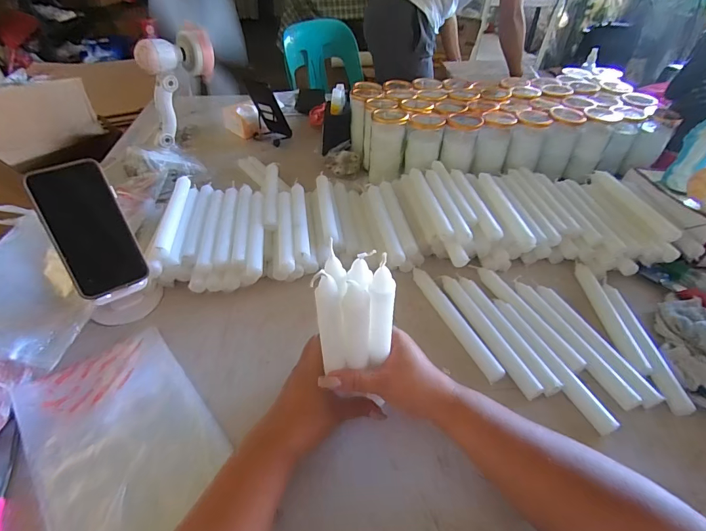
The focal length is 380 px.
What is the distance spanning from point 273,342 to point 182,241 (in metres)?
0.205

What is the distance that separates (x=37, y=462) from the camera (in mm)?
379

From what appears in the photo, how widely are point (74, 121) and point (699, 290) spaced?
4.967ft

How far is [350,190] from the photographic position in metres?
0.723

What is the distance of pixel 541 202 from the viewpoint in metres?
0.667

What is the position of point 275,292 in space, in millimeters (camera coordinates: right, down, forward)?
(-115, 40, 570)

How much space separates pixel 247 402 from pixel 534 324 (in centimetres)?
37.6

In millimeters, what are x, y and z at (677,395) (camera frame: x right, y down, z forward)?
(370, 149, 438)

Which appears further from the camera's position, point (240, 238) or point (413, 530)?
point (240, 238)

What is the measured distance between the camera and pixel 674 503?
27.7cm

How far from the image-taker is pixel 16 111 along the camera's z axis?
3.153ft

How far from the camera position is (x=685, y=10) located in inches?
65.77

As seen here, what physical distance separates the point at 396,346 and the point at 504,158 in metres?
0.574

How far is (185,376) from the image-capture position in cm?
45.3

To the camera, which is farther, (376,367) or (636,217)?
(636,217)

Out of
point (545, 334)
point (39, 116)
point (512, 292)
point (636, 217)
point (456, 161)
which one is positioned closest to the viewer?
point (545, 334)

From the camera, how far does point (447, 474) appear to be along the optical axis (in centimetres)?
38.7

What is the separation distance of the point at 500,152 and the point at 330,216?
1.288 ft

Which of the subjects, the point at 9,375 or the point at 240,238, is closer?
the point at 9,375

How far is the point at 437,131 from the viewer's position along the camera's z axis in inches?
28.55

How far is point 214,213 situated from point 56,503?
0.405m

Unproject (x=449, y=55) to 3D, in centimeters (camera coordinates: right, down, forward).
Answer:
(48.0, -104.6, 191.4)

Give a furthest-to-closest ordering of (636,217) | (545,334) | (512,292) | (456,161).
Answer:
1. (456,161)
2. (636,217)
3. (512,292)
4. (545,334)
